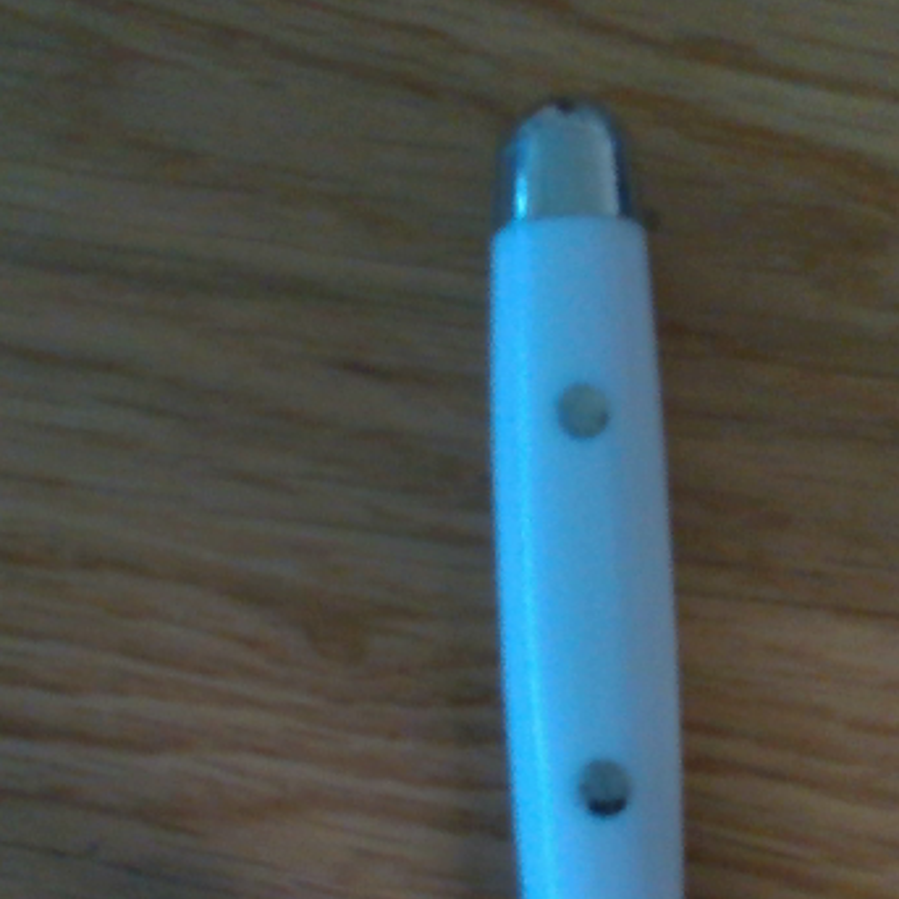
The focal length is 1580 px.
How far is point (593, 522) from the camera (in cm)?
14.0
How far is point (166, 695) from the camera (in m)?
0.156
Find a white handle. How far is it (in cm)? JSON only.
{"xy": [580, 496], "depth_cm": 14.0}
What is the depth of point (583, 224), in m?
0.145
